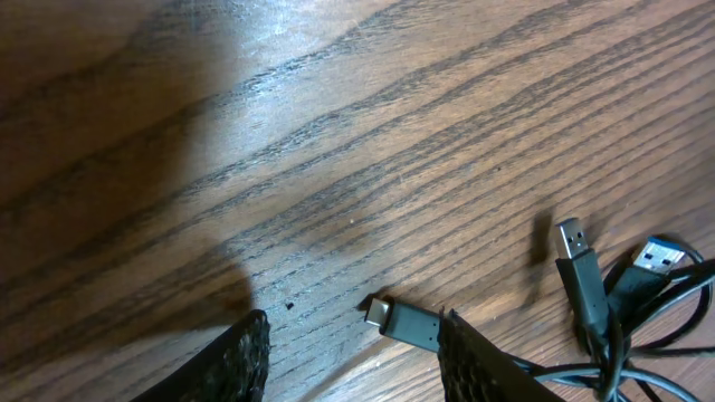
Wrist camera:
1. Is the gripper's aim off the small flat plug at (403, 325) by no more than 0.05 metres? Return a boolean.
true
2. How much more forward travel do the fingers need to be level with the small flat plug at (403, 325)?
0.8 inches
